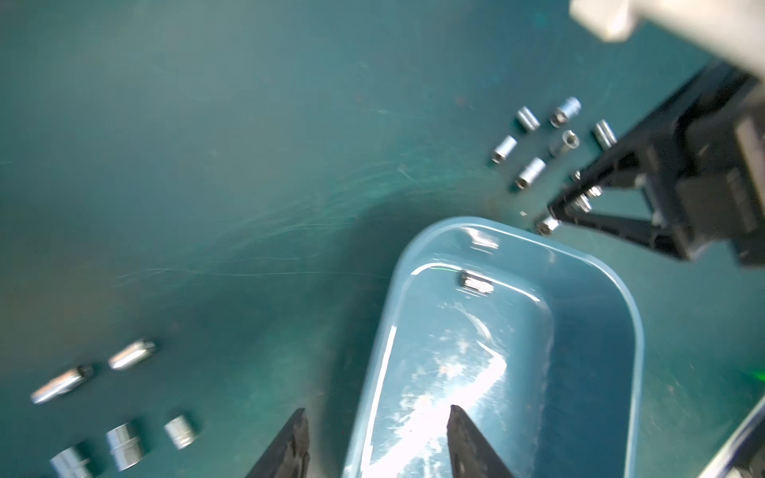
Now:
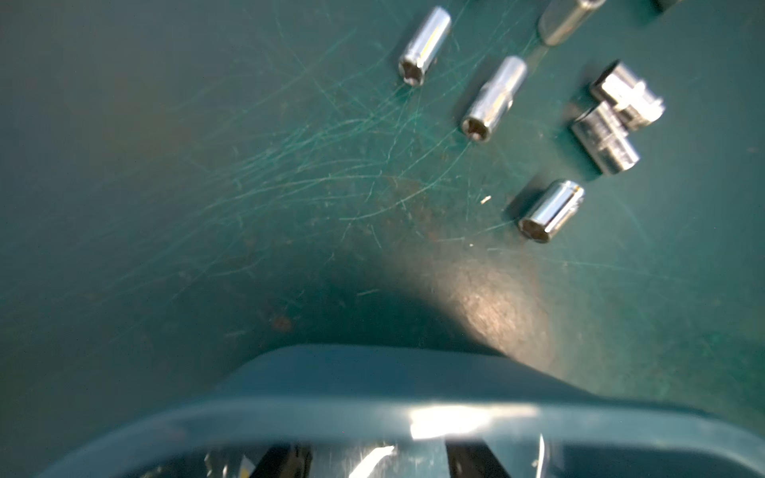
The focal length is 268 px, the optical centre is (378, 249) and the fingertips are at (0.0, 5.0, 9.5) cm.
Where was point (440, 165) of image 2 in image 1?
[504, 196]
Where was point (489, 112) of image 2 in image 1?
[527, 176]
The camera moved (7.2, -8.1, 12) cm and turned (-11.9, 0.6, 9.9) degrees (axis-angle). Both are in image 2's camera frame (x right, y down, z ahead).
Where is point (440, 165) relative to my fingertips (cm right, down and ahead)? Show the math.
Same point in image 1: (504, 196)
Lens distortion: small
Without the rotation = (504, 196) rotated by (11.9, -0.6, -9.9) degrees = (493, 113)
Disparity in x = 493 - 440 = 53 px
Pixels from centre = 493 - 378 = 115 px
Depth = (focal length * move right - pixels from centre * move ahead) / disparity = (268 * 7.2 - 115 * 12) / 53 = (1929.6 - 1380) / 53 = 549.6 / 53 = 10.4 cm
Right of the camera: about 2.4 cm
Down from the camera: about -3.1 cm
From the fingertips = (right, down, depth) - fingertips = (2.4, -3.1, 10.4) - (0.0, 5.0, 9.5) = (2.4, -8.1, 0.9) cm
Between the fingers? no
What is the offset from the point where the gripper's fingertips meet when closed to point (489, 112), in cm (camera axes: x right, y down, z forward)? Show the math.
Same point in image 1: (527, 176)
Lens distortion: small
Without the rotation = (527, 176) rotated by (11.9, -0.6, -9.9) degrees = (516, 85)
Disparity in x = 516 - 489 = 27 px
Pixels from centre = 516 - 378 = 138 px
Depth = (focal length * move right - pixels from centre * move ahead) / disparity = (268 * 7.2 - 138 * 12) / 27 = (1929.6 - 1656) / 27 = 273.6 / 27 = 10.1 cm
Right of the camera: about 4.1 cm
Down from the camera: about -4.8 cm
From the fingertips = (right, down, depth) - fingertips = (4.1, -4.8, 10.1) - (0.0, 5.0, 9.5) = (4.1, -9.8, 0.6) cm
Between the fingers? no
